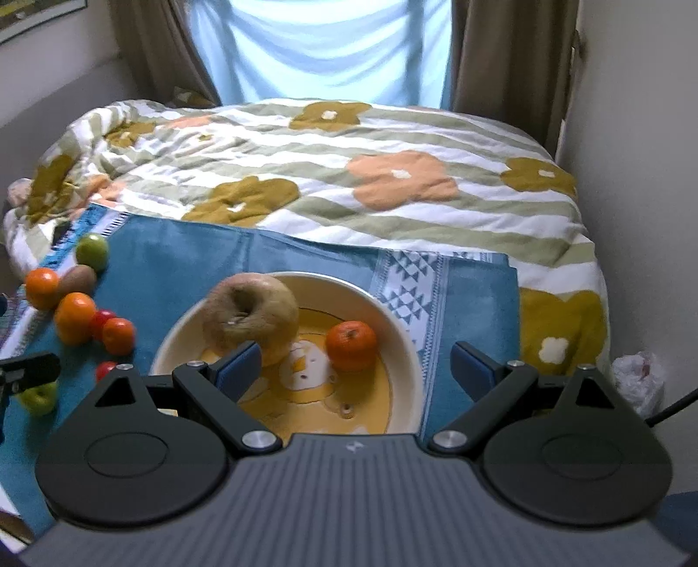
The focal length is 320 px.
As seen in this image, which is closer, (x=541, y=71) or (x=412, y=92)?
(x=541, y=71)

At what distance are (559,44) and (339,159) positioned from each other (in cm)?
100.5

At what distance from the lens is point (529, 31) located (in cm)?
86.4

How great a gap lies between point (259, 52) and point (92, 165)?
98.0 cm

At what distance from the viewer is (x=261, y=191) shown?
773 millimetres

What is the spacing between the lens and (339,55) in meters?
1.290

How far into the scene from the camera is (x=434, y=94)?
1.348m

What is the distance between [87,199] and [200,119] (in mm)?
550

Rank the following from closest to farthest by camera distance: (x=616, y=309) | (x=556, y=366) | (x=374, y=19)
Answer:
(x=556, y=366) → (x=616, y=309) → (x=374, y=19)

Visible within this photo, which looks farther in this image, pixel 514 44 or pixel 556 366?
pixel 514 44

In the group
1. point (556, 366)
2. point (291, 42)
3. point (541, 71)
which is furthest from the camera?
point (291, 42)

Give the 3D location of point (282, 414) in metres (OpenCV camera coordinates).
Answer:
(-0.052, 0.108, 0.221)

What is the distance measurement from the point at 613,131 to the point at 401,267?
3.002ft

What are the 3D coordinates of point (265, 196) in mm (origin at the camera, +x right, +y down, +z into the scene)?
(-212, -177, 759)

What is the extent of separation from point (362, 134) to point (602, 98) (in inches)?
32.81

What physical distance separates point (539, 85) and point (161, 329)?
1.445 m

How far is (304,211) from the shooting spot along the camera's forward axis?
2.362 ft

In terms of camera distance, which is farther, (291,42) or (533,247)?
(291,42)

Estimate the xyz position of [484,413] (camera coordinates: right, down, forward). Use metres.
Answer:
(0.031, 0.034, 0.066)

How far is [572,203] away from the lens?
2.147 ft

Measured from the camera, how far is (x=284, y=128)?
1.059 metres

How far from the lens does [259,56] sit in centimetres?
134.6

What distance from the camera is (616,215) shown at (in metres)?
0.692
